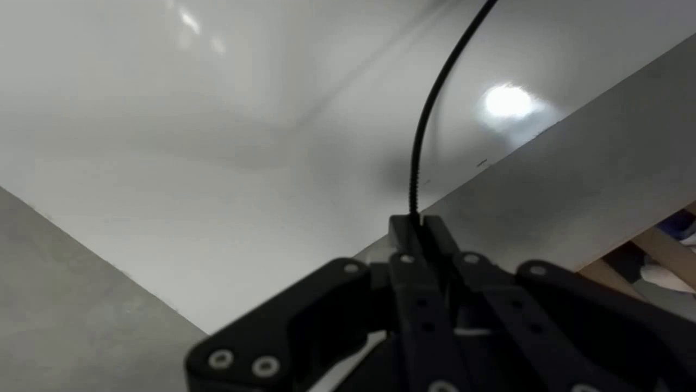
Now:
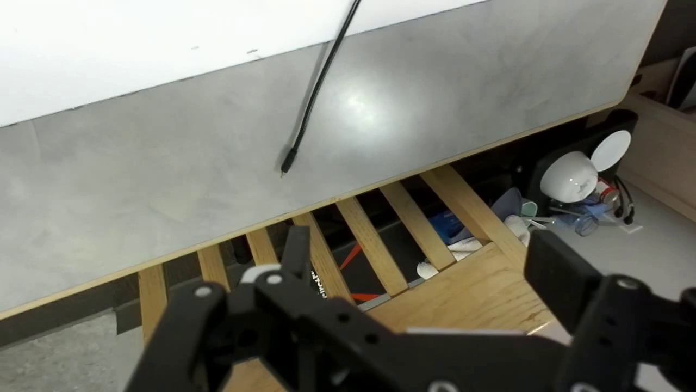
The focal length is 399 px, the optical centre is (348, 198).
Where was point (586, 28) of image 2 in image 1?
out of view
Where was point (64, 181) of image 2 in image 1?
hidden
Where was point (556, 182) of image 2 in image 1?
out of view
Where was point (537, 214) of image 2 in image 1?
out of view
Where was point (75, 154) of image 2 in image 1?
hidden
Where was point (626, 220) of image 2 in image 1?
out of view
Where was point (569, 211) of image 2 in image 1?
out of view
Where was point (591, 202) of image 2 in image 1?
out of view
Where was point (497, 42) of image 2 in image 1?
out of view
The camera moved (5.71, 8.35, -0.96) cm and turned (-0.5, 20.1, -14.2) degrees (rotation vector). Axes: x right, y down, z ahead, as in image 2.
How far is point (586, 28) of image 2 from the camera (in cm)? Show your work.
Match in image 1: out of view, so can't triangulate
Depth ≈ 37.3 cm
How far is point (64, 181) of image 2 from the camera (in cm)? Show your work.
Match in image 1: hidden, so can't triangulate
Depth ≈ 26.6 cm
